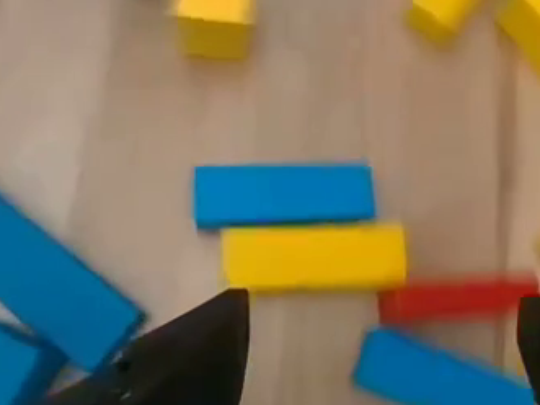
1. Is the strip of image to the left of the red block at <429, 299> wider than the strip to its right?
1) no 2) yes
2
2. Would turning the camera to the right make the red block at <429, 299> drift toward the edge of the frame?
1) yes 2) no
2
